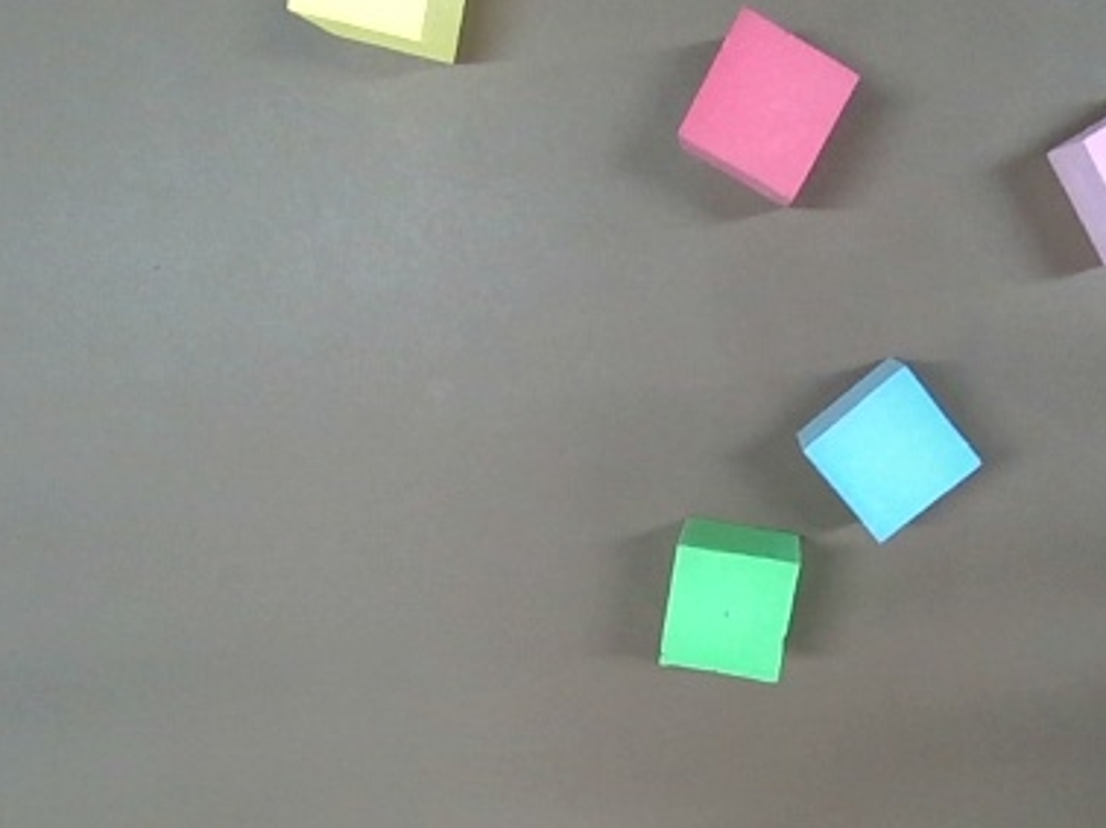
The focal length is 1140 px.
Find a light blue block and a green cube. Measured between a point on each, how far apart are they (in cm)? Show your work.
Light blue block: pixel (885, 443), depth ≈ 52.9 cm
Green cube: pixel (735, 574), depth ≈ 54.5 cm
Offset in the image plane ≈ 9.2 cm
Depth offset = 54.5 - 52.9 = 1.6 cm
Distance = √(offset in the image plane² + depth offset²) = √(9.2² + 1.6²) = 9.3 cm
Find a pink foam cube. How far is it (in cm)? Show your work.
Pixel: (773, 95)
Edges: (729, 172), (803, 42)
Apparent span = √((803 - 729)² + (172 - 42)²) = 150 px
Physical span ≈ 6.3 cm
Distance from the camera = focal length · physical span / apparent span = 1140 · 6.3 / 150 = 47.9 cm
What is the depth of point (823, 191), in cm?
55.9
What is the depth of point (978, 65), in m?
0.543
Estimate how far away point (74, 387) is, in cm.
59.5
